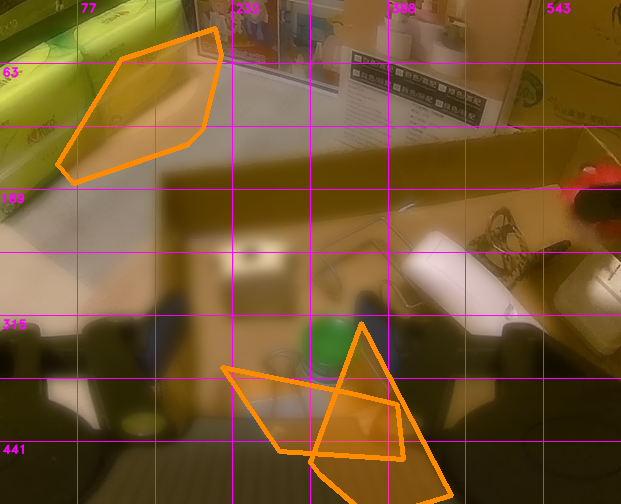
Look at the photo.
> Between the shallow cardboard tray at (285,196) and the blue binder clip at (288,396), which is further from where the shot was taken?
The shallow cardboard tray
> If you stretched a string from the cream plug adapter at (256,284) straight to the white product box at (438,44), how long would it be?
About 0.196 metres
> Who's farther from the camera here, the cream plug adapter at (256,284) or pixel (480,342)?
The cream plug adapter at (256,284)
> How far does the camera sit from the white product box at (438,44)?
About 0.261 metres
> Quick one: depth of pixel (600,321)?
About 0.236 metres
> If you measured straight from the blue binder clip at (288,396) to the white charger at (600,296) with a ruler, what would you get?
About 0.205 metres
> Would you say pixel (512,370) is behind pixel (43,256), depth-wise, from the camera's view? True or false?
False
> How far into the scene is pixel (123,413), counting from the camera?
About 0.064 metres
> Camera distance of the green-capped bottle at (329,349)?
About 0.216 metres
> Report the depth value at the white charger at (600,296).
About 0.241 metres
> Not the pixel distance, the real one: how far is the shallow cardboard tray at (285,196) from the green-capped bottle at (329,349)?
About 0.111 metres
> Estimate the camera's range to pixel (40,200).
About 0.310 metres
